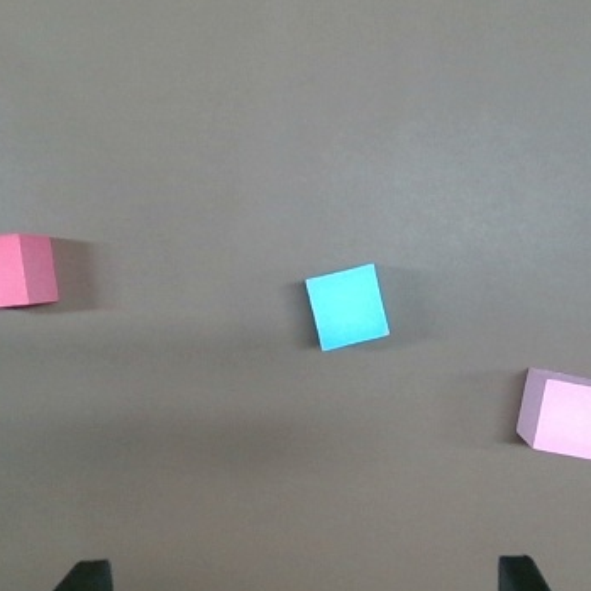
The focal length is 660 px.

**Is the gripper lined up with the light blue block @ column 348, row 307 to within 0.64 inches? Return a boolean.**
False

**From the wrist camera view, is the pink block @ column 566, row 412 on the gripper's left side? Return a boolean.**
False

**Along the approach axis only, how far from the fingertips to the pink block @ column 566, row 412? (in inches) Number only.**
14.9

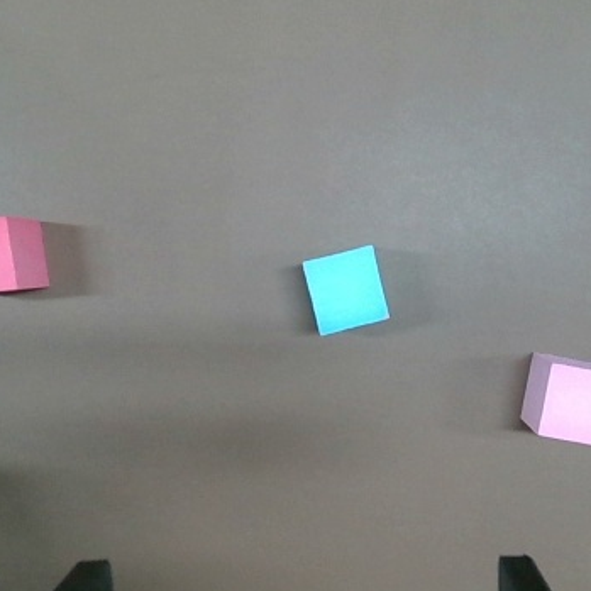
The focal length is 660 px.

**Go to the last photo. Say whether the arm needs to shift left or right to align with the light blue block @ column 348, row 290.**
right

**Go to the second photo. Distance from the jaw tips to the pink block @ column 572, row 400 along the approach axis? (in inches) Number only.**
14.4

